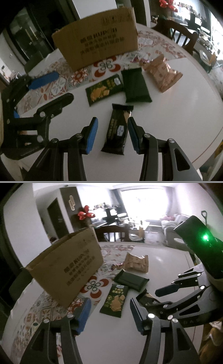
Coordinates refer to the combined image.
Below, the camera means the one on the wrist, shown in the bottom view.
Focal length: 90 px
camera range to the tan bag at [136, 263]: 26 cm
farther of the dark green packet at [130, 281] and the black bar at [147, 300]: the dark green packet
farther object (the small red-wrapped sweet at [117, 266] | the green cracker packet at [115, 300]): the small red-wrapped sweet
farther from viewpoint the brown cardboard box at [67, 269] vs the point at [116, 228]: the point at [116, 228]
